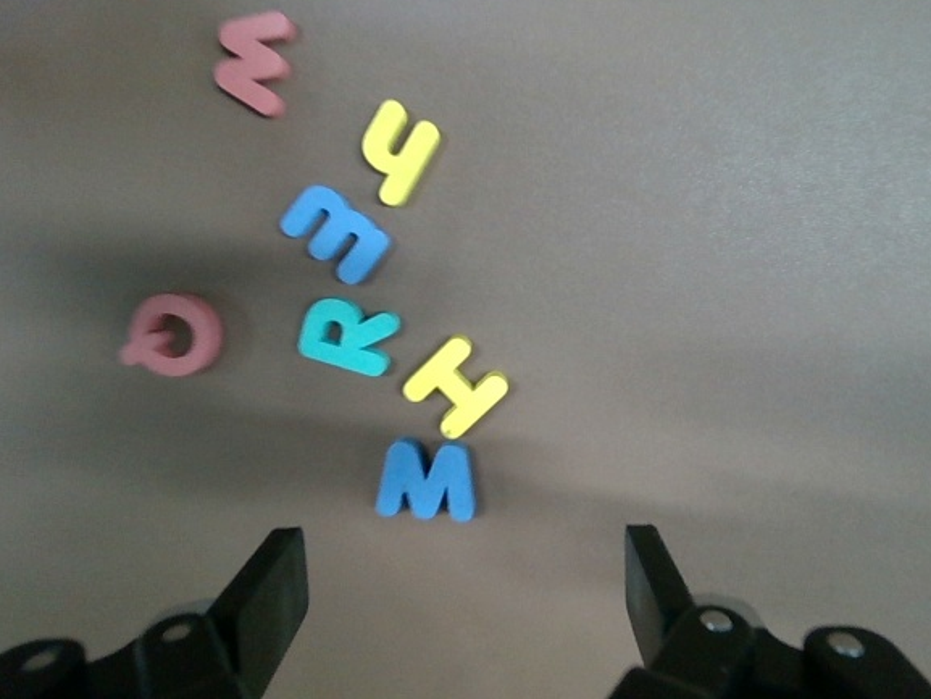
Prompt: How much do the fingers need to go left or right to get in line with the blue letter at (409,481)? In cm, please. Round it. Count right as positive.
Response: -3

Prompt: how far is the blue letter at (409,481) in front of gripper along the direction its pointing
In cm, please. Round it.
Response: 8

